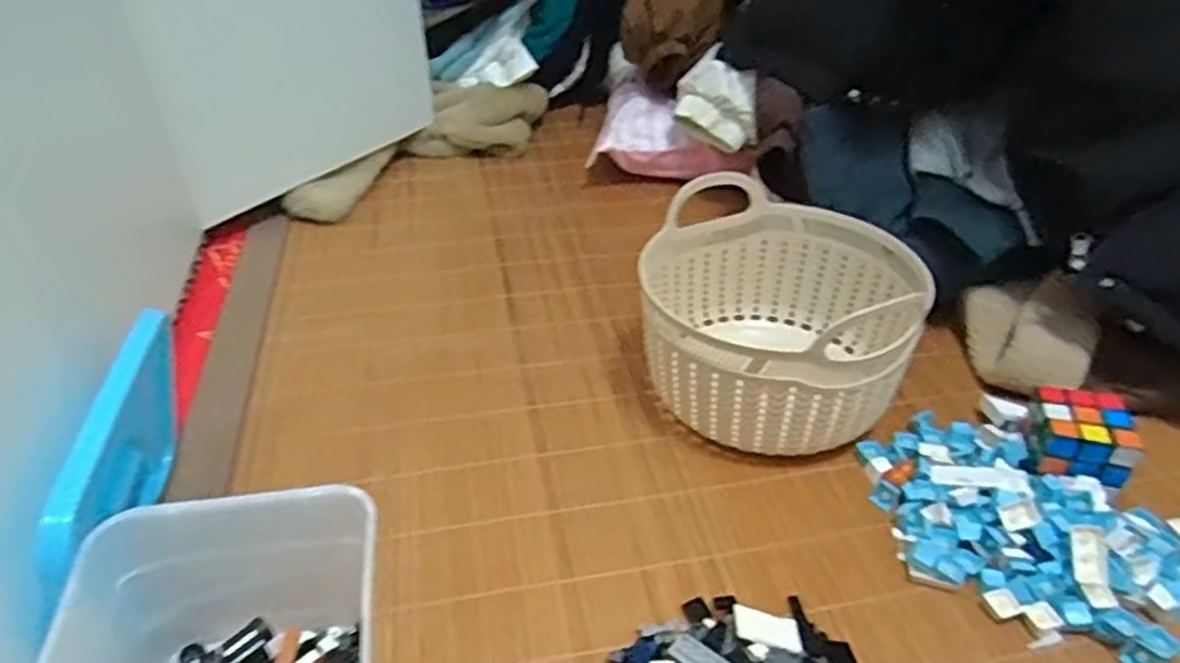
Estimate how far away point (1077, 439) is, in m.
0.56
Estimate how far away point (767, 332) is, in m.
0.59
